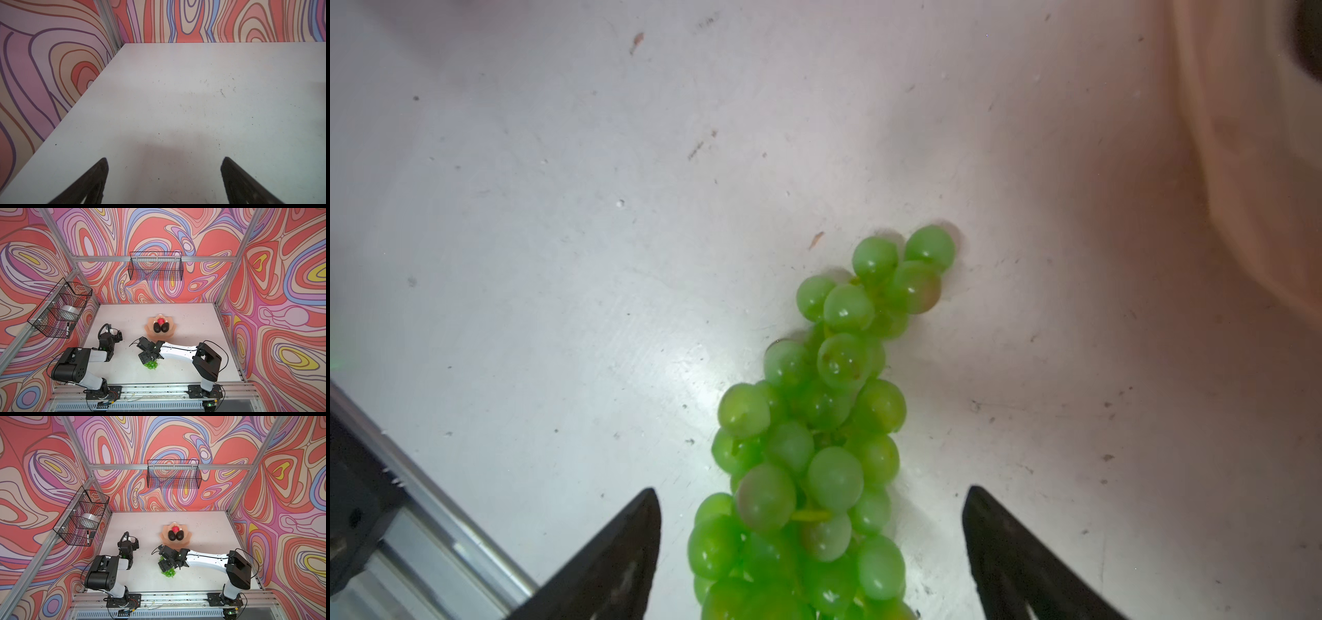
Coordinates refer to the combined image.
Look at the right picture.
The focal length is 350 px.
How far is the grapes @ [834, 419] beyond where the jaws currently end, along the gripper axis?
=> 0.03 m
